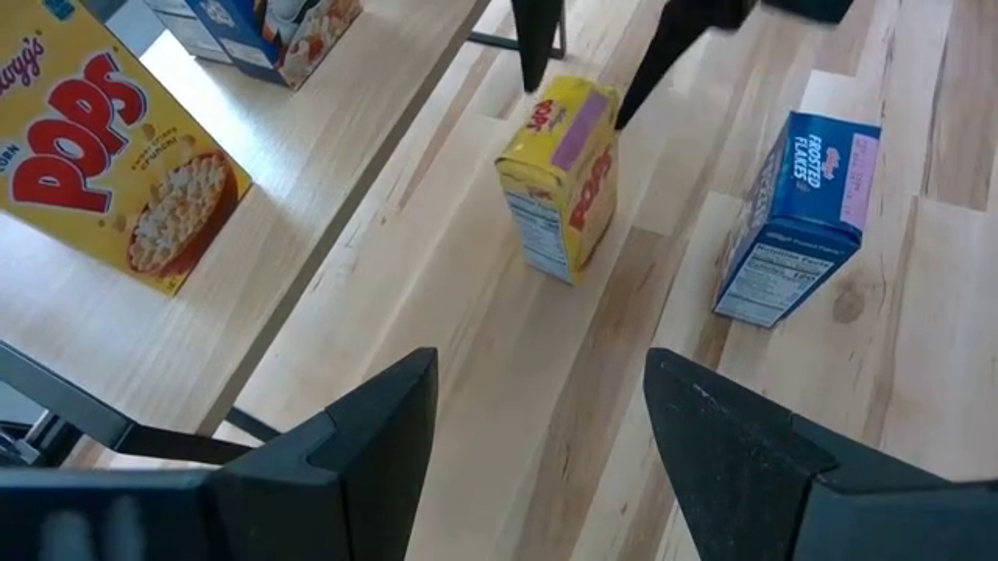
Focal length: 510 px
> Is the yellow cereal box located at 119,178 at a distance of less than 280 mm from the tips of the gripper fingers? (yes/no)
yes
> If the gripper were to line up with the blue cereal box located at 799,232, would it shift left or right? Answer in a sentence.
Horizontally, the blue cereal box located at 799,232 is offset from the gripper to the right.
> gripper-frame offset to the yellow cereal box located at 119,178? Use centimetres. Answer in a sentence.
The TCP reaches the yellow cereal box located at 119,178 after a tool-frame translation of 16.3 cm left, 2.7 cm up and 10.5 cm forward.
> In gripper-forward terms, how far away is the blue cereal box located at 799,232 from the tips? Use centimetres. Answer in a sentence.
The axial distance from the jaws to the blue cereal box located at 799,232 is 13.4 cm.
